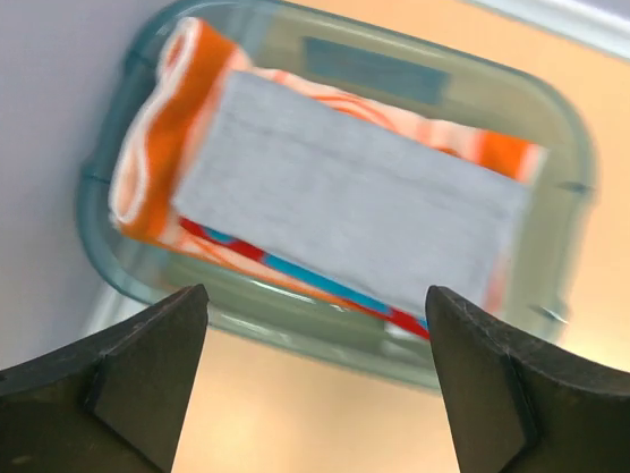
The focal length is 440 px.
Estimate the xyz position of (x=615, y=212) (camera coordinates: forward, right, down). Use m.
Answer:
(0.421, 0.296, -0.023)

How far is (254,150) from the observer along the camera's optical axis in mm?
373

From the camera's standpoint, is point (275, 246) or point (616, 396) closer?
point (616, 396)

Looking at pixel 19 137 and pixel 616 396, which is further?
pixel 19 137

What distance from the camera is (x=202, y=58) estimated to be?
14.39 inches

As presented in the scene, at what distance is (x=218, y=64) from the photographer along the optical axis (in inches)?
15.04

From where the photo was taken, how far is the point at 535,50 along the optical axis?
454mm

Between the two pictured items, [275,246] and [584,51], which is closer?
[275,246]

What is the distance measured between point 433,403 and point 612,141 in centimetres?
31.7

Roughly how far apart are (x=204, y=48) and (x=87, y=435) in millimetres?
345

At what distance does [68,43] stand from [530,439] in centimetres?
34.7

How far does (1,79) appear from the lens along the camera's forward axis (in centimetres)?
26.6

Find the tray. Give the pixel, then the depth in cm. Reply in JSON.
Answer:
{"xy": [559, 183], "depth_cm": 35.0}

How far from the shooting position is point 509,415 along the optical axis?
7.8 centimetres

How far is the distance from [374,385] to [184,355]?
300 millimetres

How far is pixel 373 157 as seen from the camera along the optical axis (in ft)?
1.224

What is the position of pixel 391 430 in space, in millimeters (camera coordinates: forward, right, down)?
(387, 68, 172)

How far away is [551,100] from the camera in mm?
354
